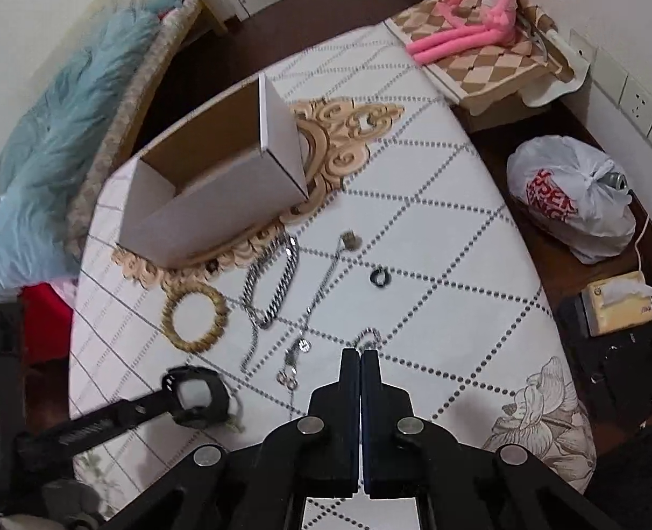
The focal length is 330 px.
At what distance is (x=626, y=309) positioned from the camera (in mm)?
394

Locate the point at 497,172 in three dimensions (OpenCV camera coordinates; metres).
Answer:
(0.393, -0.219, 0.676)

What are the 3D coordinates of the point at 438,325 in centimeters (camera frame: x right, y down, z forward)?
(7.1, 3.9, 20.0)

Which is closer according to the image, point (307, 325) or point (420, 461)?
point (420, 461)

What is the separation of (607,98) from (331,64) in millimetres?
553

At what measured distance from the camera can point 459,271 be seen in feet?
0.681

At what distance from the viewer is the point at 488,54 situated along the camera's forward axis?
0.563 meters

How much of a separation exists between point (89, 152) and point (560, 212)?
1.026m

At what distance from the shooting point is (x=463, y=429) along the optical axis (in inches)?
6.65

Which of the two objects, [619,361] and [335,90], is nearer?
[335,90]

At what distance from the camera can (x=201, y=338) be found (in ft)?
0.897

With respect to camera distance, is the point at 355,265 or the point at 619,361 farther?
the point at 619,361

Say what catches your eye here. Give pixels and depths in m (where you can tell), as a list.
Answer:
- beaded wooden bracelet (195, 317)
- tissue box (619, 308): 0.401 m
- table (469, 285): 0.201 m
- white plastic bag (571, 199): 0.424 m
- small black ring (380, 278)
- pink plush toy (506, 18): 0.447 m

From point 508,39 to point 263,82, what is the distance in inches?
26.04

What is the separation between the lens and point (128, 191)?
306 mm

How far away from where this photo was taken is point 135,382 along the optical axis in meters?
0.298

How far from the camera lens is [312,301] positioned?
0.245m

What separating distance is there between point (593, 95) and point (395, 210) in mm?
632
